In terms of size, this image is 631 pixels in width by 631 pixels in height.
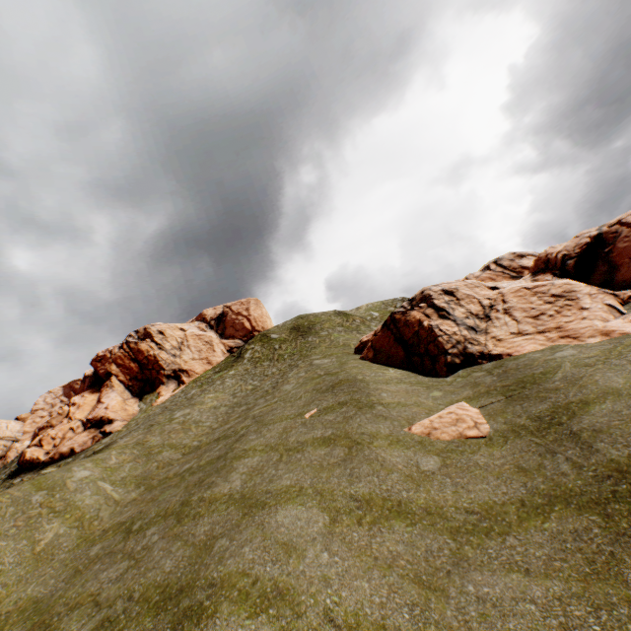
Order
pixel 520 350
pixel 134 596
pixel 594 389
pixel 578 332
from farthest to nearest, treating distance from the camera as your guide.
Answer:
pixel 520 350, pixel 578 332, pixel 594 389, pixel 134 596

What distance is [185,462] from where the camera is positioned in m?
18.1

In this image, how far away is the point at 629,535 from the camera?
19.4 ft

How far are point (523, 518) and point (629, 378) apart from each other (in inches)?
251

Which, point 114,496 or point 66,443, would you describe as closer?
point 114,496

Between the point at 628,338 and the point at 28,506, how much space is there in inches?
1092

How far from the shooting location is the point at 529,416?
10.8 m

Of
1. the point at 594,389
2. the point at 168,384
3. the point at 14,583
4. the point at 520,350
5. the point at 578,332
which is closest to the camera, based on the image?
the point at 594,389

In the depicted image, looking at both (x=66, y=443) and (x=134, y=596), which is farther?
(x=66, y=443)

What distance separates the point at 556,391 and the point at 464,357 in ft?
23.4

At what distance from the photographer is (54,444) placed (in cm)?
3472

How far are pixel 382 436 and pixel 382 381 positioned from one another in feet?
21.5

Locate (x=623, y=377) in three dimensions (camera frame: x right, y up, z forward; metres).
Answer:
(9.99, -2.00, 10.23)

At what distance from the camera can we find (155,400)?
38.8 meters

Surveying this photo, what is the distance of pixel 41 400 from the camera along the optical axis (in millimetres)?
49031

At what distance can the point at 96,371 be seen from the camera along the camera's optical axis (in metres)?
44.3

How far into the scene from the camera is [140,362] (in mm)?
43219

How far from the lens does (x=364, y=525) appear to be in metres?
8.55

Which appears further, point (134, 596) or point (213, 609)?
point (134, 596)

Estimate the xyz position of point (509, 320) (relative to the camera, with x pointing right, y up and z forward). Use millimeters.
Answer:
(11734, -328, 19109)

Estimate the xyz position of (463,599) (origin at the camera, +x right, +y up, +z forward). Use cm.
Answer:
(292, -560, 621)

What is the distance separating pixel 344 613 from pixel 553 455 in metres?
6.70

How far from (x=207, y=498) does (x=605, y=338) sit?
695 inches
